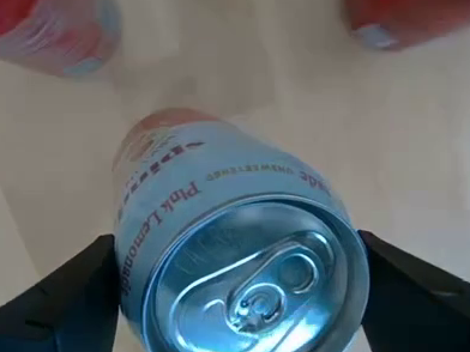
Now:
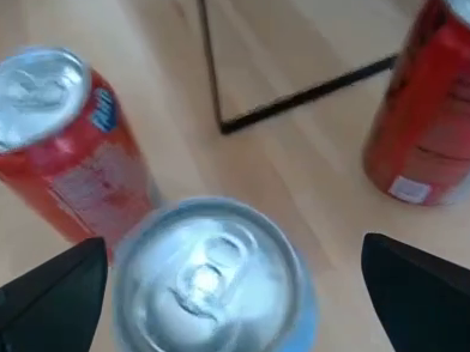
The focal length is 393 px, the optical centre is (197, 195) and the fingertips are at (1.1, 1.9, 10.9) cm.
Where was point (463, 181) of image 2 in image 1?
[426, 43]
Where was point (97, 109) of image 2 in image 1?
out of view
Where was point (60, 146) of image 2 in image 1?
out of view
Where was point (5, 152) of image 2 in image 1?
out of view
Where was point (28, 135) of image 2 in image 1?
out of view
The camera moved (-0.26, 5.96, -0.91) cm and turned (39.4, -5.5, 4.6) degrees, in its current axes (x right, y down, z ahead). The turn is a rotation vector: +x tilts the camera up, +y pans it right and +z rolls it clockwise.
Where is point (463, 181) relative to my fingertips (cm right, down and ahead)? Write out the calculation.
In image 1: (426, 43)
Lens distortion: small
Without the rotation = (426, 43) rotated by (-39.4, 5.5, -4.6) degrees = (469, 303)
Parallax in y = 303 - 181 = 122 px
Pixels from centre = 303 - 195 = 108 px
Depth = (focal length · move down - pixels from centre · move ahead) / parallax = (393 · 5.96 - 108 · (-0.91)) / 122 = (2342.28 - (-98.28)) / 122 = 2440.56 / 122 = 20.0 cm
Right of the camera ≈ 13.7 cm
Down from the camera ≈ -0.7 cm
From the fingertips = (right, down, depth) - fingertips = (13.7, -0.7, 20.0) - (1.1, 1.9, 10.9) = (12.6, -2.6, 9.1) cm
Between the fingers? no
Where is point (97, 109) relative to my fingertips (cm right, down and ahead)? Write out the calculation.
In image 1: out of view, so can't triangulate
Depth ≈ 15.6 cm
Right of the camera = (x - centre x) · depth / focal length = (97 - 197) · 15.6 / 393 = -4.0 cm
Down from the camera = (y - centre y) · depth / focal length = (109 - 195) · 15.6 / 393 = -3.4 cm
From the fingertips = (right, down, depth) - fingertips = (-4.0, -3.4, 15.6) - (1.1, 1.9, 10.9) = (-5.1, -5.3, 4.7) cm
Between the fingers? no
